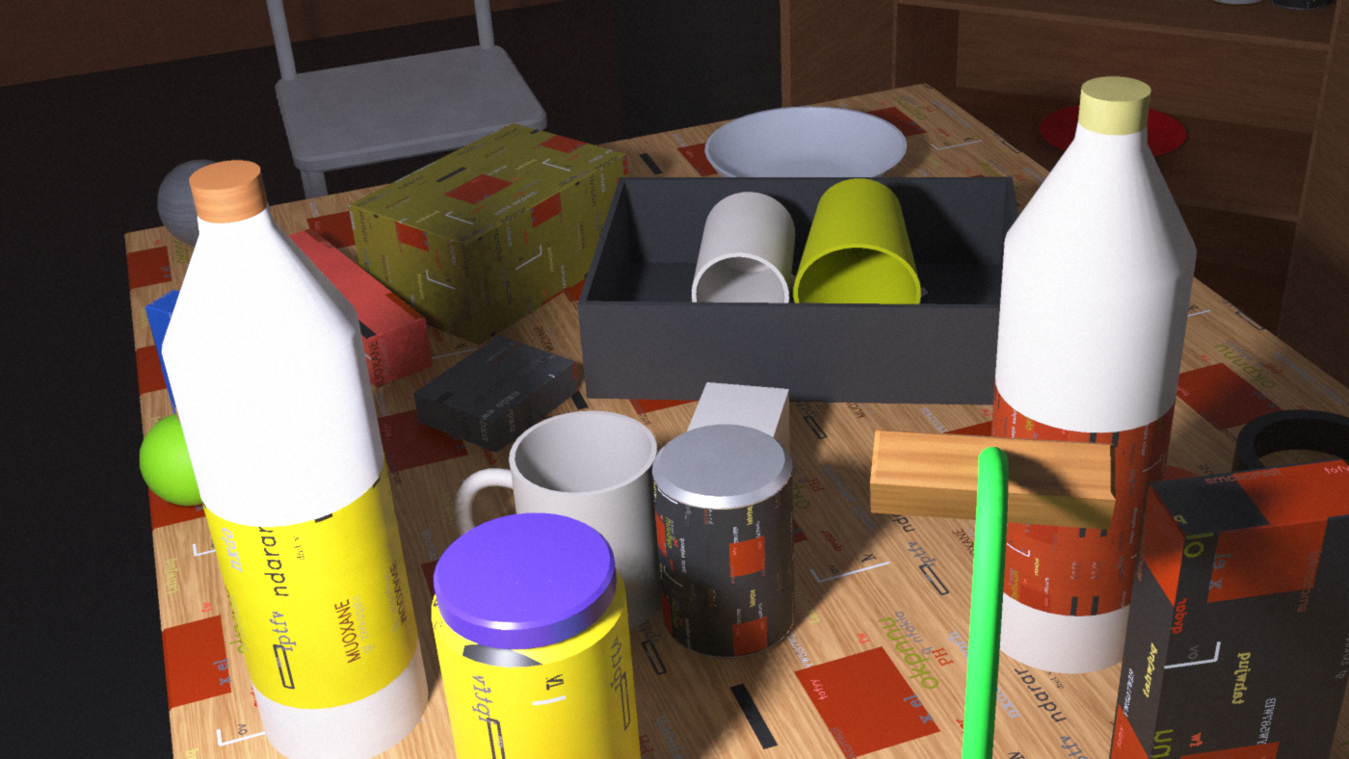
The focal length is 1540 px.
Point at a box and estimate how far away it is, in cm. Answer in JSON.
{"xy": [489, 228], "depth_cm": 111.1}
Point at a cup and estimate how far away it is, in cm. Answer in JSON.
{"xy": [858, 269], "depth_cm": 109.7}
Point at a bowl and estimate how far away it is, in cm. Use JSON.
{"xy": [806, 144], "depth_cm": 138.8}
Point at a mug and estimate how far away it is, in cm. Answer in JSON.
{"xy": [750, 237], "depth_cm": 107.4}
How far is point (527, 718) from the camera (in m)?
0.666
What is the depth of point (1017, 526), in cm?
78.4
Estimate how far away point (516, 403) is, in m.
1.022
